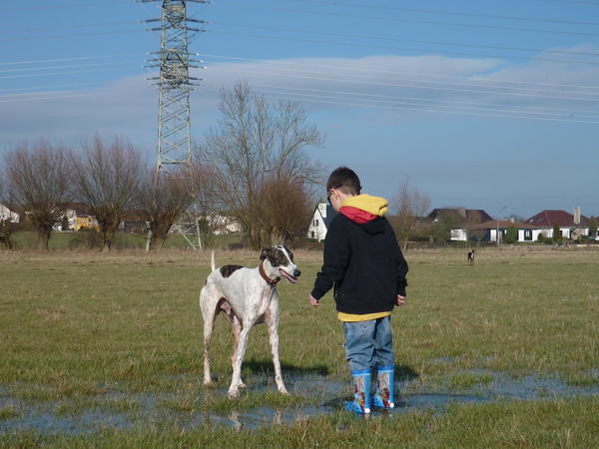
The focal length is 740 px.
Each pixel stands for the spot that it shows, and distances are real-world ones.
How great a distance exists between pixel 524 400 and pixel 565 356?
330 centimetres

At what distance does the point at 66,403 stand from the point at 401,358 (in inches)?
188

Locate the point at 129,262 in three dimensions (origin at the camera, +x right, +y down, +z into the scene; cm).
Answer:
(-952, 215, 4112)

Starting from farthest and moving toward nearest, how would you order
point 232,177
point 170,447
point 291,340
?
point 232,177, point 291,340, point 170,447

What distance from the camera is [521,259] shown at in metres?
51.2

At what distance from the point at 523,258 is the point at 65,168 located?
111ft

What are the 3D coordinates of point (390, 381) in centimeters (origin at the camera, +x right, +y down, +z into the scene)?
(88, 152, 710)

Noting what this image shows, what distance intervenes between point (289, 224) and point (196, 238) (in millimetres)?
7647

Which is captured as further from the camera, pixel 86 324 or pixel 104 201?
pixel 104 201

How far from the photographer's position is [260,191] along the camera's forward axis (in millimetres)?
59688

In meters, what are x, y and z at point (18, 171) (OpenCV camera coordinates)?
(-20.29, -3.86, 53.09)

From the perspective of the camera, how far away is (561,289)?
23.5 meters

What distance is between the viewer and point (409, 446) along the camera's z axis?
5.59 m

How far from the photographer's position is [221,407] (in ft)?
23.9

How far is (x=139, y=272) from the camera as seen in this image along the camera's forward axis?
31922 mm

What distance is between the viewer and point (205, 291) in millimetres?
9469

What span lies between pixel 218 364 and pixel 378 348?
140 inches

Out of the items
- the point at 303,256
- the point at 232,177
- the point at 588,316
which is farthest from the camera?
the point at 232,177

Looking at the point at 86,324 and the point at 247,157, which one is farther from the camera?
the point at 247,157

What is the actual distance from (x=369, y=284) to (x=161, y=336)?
21.9ft

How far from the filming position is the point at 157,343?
11.7 metres

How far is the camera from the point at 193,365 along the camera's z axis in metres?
9.84

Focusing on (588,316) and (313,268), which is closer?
(588,316)
